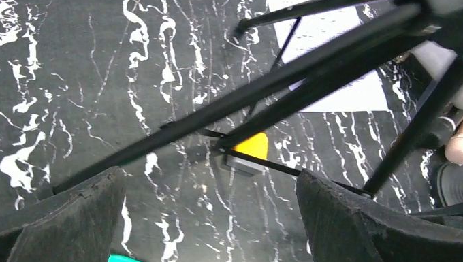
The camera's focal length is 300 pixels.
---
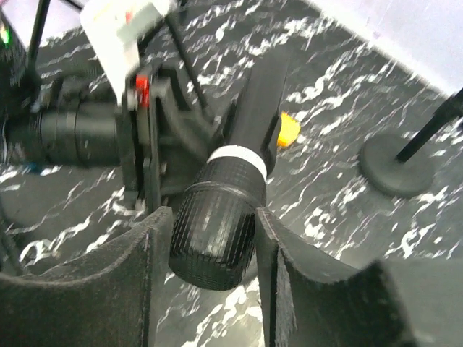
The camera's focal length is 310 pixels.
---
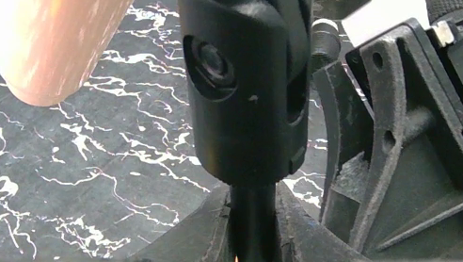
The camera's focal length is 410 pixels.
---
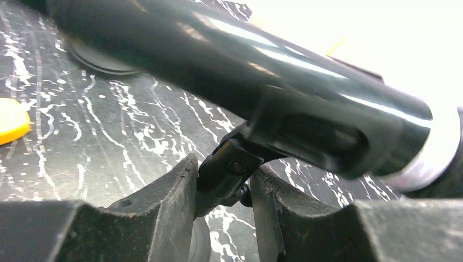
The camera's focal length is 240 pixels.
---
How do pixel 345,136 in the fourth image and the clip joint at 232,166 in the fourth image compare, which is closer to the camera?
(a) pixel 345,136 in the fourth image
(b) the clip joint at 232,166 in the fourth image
a
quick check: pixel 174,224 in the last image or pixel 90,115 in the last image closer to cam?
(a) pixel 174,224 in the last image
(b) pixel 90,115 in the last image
a
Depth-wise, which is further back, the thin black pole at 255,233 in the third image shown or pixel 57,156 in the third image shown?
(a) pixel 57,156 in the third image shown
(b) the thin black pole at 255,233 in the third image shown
a
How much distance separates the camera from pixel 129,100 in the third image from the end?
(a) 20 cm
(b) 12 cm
a
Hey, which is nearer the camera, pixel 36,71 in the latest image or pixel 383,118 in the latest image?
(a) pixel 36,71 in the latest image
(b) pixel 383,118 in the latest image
b
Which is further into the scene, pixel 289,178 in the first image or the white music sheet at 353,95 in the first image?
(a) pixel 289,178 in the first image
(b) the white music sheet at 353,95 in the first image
b
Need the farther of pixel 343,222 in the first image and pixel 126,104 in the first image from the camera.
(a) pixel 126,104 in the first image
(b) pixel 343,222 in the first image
a
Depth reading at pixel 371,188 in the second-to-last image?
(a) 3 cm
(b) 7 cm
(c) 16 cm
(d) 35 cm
c
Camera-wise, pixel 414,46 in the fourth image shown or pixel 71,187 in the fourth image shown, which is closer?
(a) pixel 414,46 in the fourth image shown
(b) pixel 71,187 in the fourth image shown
b
